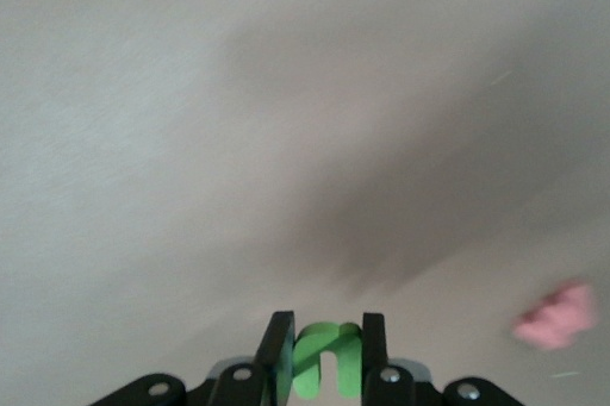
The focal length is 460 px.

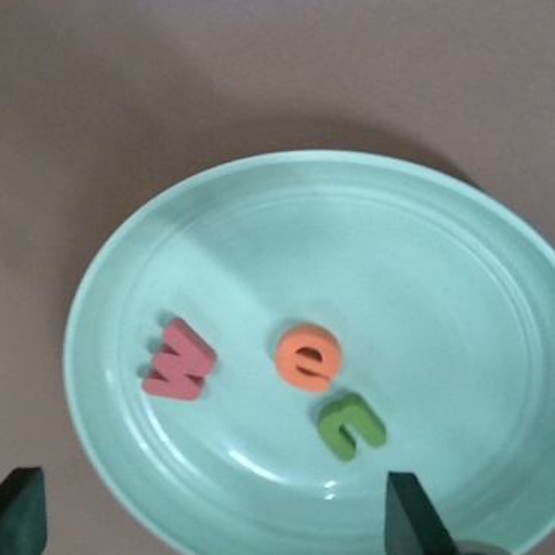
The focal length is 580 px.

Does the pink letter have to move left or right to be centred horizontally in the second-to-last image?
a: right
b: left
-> b
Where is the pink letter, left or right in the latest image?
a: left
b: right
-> a
